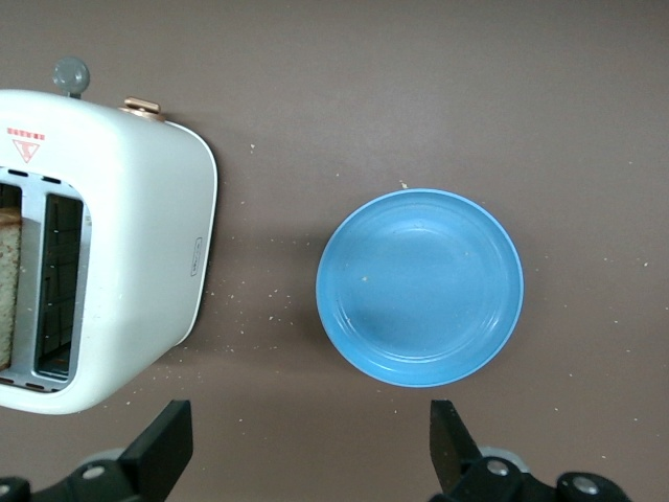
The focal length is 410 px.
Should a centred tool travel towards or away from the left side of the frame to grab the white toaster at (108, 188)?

towards

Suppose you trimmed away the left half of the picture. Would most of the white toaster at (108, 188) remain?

no

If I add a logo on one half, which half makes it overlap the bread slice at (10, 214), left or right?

left

